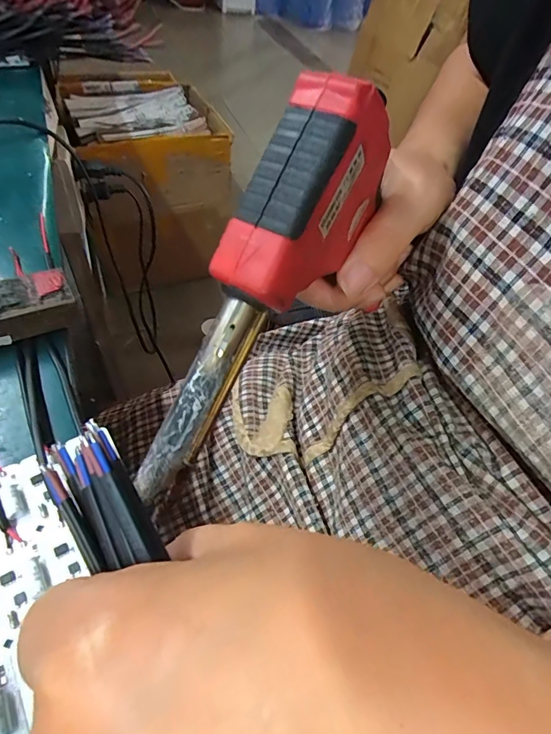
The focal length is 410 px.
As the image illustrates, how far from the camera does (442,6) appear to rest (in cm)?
127.8

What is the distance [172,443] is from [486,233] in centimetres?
15.5

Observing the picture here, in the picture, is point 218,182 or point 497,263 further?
point 218,182

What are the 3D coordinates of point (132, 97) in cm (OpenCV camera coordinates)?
(-38.3, -72.0, 108.6)

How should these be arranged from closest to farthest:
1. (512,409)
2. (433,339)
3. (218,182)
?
1. (512,409)
2. (433,339)
3. (218,182)

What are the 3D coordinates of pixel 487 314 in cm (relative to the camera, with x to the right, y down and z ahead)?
(9.2, -2.3, 17.6)

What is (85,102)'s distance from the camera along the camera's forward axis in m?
1.00

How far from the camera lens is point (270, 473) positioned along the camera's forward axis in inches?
10.76

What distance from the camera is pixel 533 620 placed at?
178 mm

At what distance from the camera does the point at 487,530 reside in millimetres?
182

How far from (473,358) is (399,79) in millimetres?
1556

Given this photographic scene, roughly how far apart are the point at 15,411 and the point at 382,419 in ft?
0.62

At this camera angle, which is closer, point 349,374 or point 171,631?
point 171,631

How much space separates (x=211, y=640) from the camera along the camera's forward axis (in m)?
0.08

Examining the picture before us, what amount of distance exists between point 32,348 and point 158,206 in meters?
0.97

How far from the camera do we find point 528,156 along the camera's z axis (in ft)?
0.53

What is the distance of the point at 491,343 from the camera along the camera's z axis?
0.577 ft

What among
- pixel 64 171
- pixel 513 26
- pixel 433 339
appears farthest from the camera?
pixel 64 171

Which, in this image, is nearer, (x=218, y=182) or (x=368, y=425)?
(x=368, y=425)

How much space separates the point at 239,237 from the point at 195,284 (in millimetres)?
1222

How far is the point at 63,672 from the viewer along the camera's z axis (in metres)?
0.07

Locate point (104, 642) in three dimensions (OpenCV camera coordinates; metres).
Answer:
(-0.031, 0.051, 0.075)

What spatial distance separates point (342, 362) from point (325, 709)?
0.20m
